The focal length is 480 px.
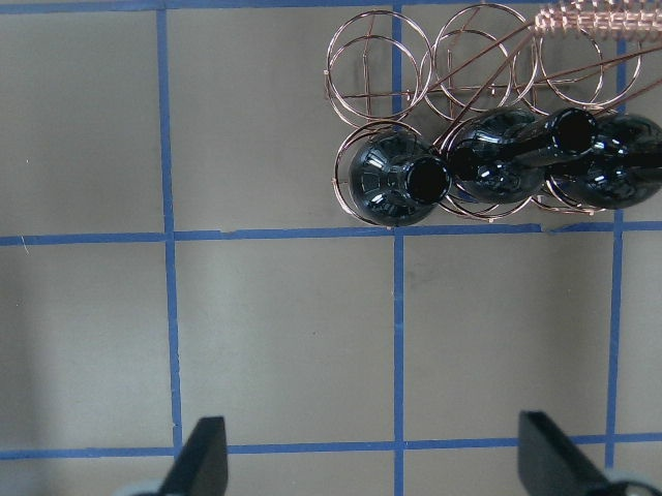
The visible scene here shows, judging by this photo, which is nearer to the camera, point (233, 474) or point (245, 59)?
point (245, 59)

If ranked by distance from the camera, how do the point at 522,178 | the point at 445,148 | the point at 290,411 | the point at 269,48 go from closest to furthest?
the point at 522,178
the point at 445,148
the point at 269,48
the point at 290,411

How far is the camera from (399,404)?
1.730 ft

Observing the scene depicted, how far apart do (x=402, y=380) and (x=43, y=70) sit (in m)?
0.500

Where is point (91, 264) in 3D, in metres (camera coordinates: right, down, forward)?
(-0.261, 0.020, 0.508)

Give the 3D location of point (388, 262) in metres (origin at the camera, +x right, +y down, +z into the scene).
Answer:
(0.055, 0.019, 0.514)

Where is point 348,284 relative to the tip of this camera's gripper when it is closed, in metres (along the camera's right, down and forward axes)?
(0.001, -0.017, 0.355)

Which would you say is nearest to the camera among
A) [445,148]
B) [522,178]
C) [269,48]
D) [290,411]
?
[522,178]

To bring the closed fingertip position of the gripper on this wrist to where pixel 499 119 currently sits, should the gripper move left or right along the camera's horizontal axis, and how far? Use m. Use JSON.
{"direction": "right", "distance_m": 0.108}

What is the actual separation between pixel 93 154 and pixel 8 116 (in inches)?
3.76

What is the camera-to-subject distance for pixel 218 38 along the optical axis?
0.491 metres

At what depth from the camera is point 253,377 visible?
1.713 feet

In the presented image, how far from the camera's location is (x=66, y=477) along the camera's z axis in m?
0.528

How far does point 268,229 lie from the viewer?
50.8cm

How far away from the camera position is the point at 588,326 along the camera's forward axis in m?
0.523

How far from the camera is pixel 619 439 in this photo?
0.535m

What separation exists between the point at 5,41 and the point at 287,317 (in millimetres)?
408

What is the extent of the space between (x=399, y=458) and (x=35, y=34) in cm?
59.4

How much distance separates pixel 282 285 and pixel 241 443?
18.3cm

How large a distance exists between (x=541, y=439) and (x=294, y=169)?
1.344ft

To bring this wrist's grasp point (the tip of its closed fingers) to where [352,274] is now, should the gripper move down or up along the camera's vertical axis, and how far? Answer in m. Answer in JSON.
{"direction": "up", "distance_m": 0.028}

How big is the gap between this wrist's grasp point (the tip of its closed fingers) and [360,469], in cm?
42.0

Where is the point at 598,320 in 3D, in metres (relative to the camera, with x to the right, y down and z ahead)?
(0.287, 0.083, 0.523)

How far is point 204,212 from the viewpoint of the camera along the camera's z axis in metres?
0.506

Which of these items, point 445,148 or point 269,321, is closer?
point 445,148

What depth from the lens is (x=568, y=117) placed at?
0.254 meters
